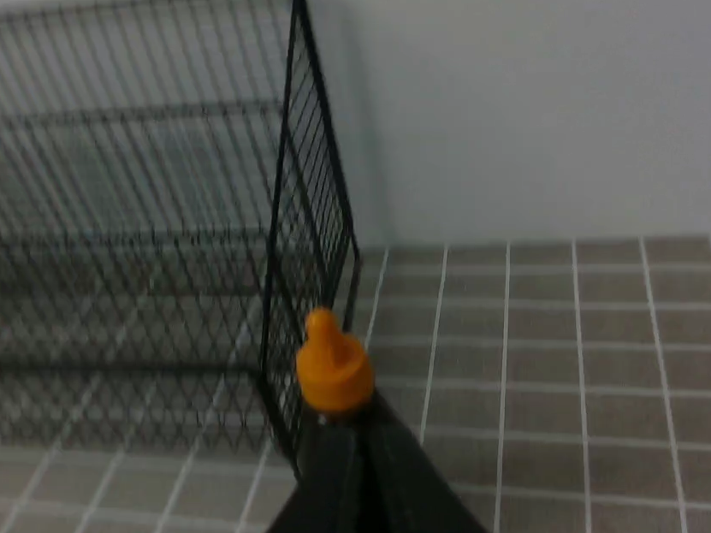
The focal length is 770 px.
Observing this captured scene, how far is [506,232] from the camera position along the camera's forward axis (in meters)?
0.616

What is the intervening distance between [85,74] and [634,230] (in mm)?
425

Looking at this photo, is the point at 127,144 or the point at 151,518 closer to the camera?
the point at 151,518

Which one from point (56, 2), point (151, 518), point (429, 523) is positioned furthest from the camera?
point (56, 2)

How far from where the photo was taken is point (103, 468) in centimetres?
50.0

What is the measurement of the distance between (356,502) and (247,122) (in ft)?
1.657

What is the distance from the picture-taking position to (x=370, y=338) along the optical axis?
0.561 m

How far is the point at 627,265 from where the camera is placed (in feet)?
1.884

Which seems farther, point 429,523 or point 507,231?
point 507,231

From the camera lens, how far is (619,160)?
1.833ft

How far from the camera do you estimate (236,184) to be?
24.17 inches

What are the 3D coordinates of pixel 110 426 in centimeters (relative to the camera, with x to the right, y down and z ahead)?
(-16.8, 11.0, 52.9)

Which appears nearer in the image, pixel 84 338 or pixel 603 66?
pixel 603 66

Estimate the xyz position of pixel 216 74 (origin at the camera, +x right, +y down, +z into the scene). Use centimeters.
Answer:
(-9.9, -13.6, 55.2)

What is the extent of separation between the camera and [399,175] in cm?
59.4

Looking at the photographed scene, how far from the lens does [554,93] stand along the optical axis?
53.1 cm

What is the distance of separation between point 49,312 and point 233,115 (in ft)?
0.778

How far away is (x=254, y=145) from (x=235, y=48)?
7.6cm

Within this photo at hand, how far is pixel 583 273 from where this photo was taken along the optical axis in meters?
0.576

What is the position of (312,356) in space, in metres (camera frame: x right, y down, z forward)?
(-0.018, 0.038, 0.324)

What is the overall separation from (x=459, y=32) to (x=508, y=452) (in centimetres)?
26.9

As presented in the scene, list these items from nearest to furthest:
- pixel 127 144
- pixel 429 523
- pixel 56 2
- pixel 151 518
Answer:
pixel 429 523 < pixel 151 518 < pixel 56 2 < pixel 127 144

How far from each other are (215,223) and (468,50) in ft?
0.827
